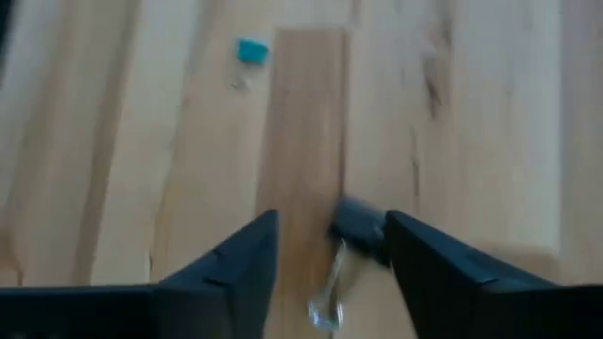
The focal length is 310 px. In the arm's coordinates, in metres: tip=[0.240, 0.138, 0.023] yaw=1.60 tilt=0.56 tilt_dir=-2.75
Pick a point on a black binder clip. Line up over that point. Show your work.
Black binder clip: at (357, 224)
Where the gripper would land: (344, 221)
Error right in the image ~ 0.006 m
Error up in the image ~ -0.002 m
Image right, in the arm's axes = (cos(yaw), sin(yaw)) = (cos(1.60), sin(1.60)) = (-0.029, 1.000)
Image up, in the arm's axes = (-sin(yaw), cos(yaw)) = (-1.000, -0.029)
Move = error right * image right + error up * image up = 0.006 * (-0.029, 1.000) + (-0.002) * (-1.000, -0.029) = (0.002, 0.006) m
New position = tip + move = (0.240, 0.138) + (0.002, 0.006) = (0.242, 0.144) m
Distance to move = sqrt(0.002**2 + 0.006**2) = 0.006 m
Lined up before moving (within 0.02 m)? 0.006 < 0.02, so yes
